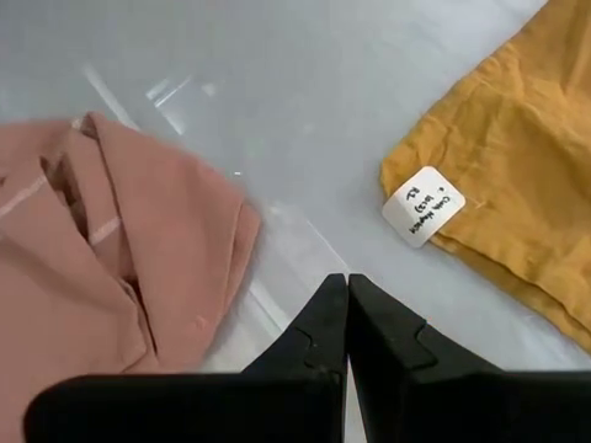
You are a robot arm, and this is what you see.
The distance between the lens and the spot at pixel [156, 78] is 340 millimetres.
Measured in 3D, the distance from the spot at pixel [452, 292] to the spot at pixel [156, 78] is 286 millimetres.
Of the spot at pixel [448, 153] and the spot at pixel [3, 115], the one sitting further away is the spot at pixel [3, 115].
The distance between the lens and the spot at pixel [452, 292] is 238 millimetres.
